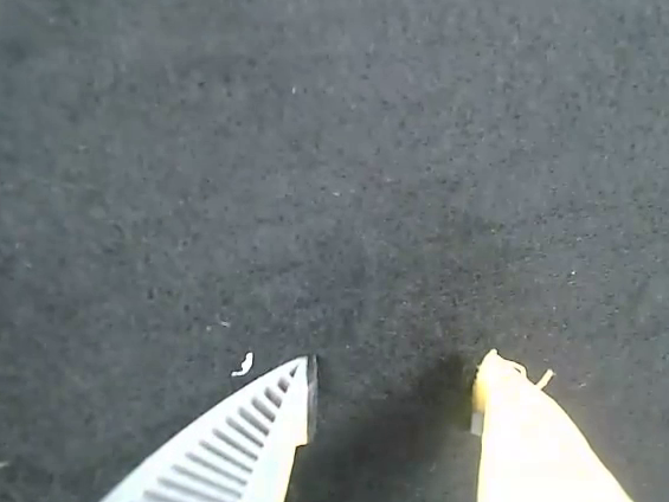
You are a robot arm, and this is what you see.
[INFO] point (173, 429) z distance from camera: 114mm.
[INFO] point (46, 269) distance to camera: 103mm.
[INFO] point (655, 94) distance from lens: 127mm.
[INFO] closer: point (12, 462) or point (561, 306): Point (12, 462).
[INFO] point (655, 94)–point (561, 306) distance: 55mm.
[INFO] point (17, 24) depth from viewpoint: 95mm.
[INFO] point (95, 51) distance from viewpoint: 98mm.
